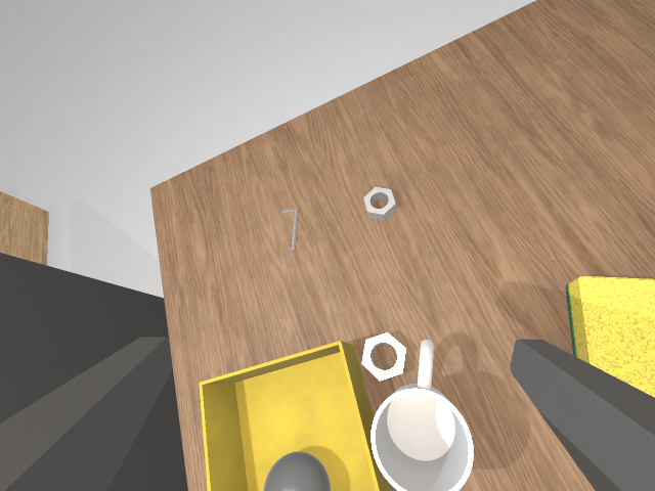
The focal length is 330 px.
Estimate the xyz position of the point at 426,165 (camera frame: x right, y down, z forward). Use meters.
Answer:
(0.117, -0.095, 0.387)

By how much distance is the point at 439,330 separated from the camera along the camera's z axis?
1.055 feet

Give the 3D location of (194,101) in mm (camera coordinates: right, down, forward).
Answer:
(-653, -708, 1616)

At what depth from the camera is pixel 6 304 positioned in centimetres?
50.1

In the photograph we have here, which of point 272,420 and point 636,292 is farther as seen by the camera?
point 272,420

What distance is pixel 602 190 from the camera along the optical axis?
327 mm

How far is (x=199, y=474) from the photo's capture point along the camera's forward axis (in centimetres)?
33.3

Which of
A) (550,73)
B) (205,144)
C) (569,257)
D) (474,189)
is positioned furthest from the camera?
(205,144)

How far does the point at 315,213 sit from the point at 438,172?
15.2 centimetres

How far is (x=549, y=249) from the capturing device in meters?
0.32

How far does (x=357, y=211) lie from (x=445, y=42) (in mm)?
1314

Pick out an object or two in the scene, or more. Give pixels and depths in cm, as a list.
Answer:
- hex key (294,226): 40.0 cm
- mug (422,436): 29.2 cm
- nut (369,354): 31.1 cm
- sponge (615,326): 26.1 cm

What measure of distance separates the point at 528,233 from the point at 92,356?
719 mm

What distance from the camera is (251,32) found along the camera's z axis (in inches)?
66.53

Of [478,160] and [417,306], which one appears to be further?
[478,160]

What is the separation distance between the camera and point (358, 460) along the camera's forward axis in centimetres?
29.9

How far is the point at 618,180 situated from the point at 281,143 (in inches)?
15.11

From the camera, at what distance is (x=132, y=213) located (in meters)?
1.46
